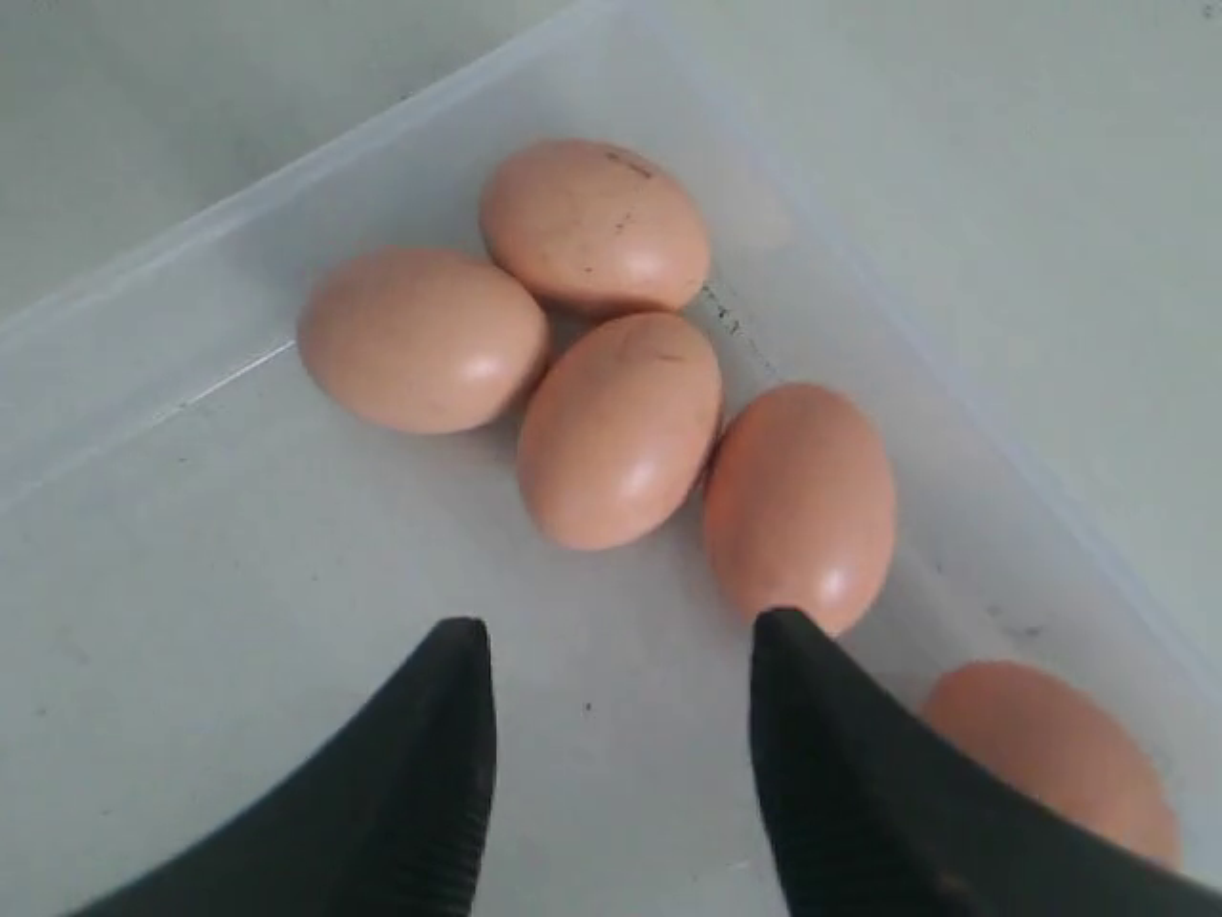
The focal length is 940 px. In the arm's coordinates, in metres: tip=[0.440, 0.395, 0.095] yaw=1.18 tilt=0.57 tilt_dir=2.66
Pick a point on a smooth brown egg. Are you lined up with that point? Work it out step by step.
Smooth brown egg: at (1033, 730)
Going straight down, the gripper lands at: (577, 655)
Gap right in the image ≈ 0.089 m
Gap up in the image ≈ -0.012 m
Image right, in the arm's axes = (cos(yaw), sin(yaw)) = (cos(1.18), sin(1.18)) = (0.381, 0.925)
Image up, in the arm's axes = (-sin(yaw), cos(yaw)) = (-0.925, 0.381)
Move = gap right × image right + gap up × image up = 0.089 × (0.381, 0.925) + (-0.012) × (-0.925, 0.381) = (0.045, 0.078) m
Goal = tip + move = (0.440, 0.395) + (0.045, 0.078) = (0.485, 0.473) m
Length of the move = √(0.045² + 0.078²) = 0.090 m
Lined up (within 0.02 m)? 0.090 ≥ 0.02, so no
